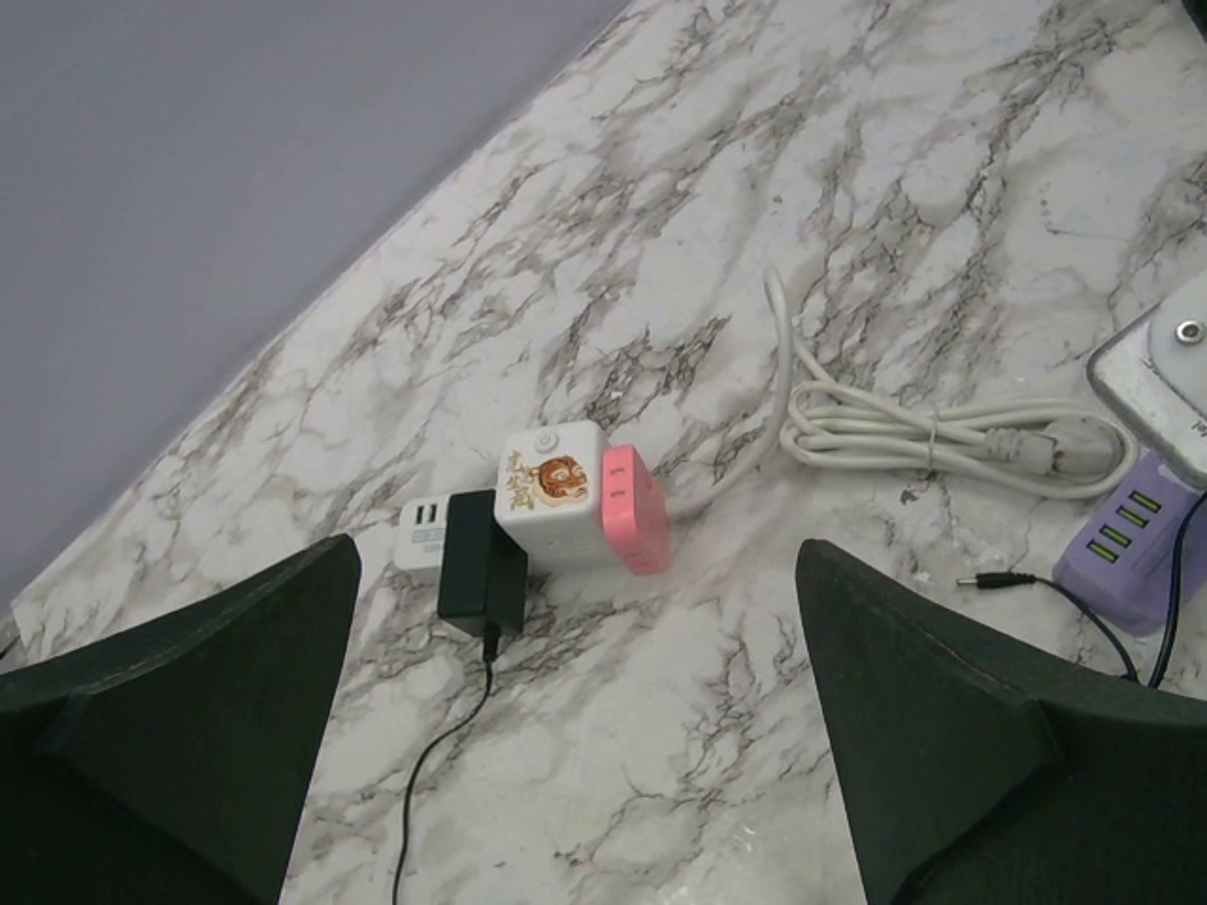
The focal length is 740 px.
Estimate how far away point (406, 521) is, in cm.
47.6
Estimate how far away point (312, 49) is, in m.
0.55
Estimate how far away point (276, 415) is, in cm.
60.9
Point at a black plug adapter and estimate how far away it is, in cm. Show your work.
Position in the image: (483, 566)
Opposite edges: (479, 635), (488, 490)
Apparent span = √((488 − 479)² + (635 − 490)²) = 145 px
Physical span ≈ 7.8 cm
Distance = focal length × physical span / apparent span = 740 × 7.8 / 145 = 39.8 cm
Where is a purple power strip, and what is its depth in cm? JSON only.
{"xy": [1117, 564], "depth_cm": 32.8}
